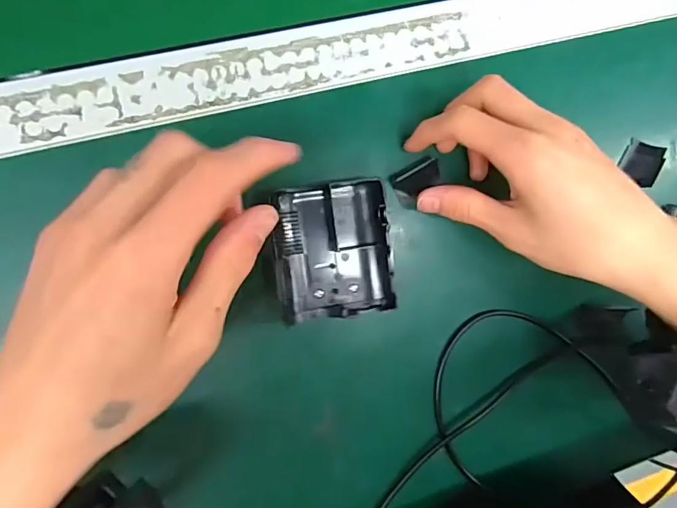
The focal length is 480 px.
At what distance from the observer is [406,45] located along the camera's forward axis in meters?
0.298

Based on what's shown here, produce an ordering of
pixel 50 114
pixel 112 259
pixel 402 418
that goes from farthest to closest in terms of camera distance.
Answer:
pixel 402 418 → pixel 50 114 → pixel 112 259

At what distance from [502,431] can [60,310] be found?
27.8 centimetres

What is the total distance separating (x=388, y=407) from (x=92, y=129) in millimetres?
251

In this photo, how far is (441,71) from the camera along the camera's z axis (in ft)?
0.999

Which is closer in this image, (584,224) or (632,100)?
(584,224)

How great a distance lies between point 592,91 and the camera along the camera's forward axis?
323 millimetres

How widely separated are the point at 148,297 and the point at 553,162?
0.635ft

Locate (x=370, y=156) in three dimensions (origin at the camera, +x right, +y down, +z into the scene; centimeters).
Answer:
(2.1, -6.4, 30.3)

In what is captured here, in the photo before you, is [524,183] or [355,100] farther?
[355,100]

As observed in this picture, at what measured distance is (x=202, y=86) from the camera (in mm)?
284

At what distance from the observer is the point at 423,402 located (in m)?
0.323

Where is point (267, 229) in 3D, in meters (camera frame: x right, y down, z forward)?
(-0.030, -0.011, 0.210)

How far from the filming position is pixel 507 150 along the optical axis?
242 millimetres

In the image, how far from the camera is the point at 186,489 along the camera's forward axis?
0.983ft

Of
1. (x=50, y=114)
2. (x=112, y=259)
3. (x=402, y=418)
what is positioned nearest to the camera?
(x=112, y=259)

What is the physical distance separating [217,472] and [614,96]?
362 mm

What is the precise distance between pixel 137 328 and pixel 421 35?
0.802ft

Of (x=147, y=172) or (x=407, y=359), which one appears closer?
(x=147, y=172)

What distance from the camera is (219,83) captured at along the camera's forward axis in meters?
0.286

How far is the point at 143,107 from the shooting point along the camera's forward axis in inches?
11.05

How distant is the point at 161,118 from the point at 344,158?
0.370 ft

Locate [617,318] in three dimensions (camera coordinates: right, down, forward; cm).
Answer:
(19.4, 4.3, 33.4)
